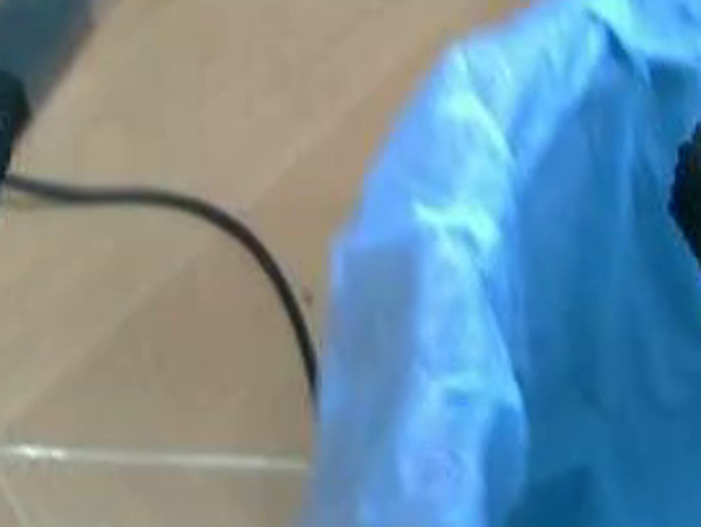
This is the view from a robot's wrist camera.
Prompt: Work out which of the rim wall at 450,263 and the spot at 593,271 is closer to the camera.
Response: The rim wall at 450,263

Prompt: Would you say the spot at 157,172 lies more than 0.6 m from where the camera is?
Response: No

Prompt: Tell which is farther away: the spot at 66,50 or the spot at 538,198.
Response: The spot at 66,50

Prompt: Camera distance of the spot at 229,94? (in meters)
Response: 0.544 m

Prompt: How far away from the viewer does the spot at 546,66 sit? (in meters)
Response: 0.204 m

Prompt: what depth is the spot at 572,22 at
(in meters)
Response: 0.209 m

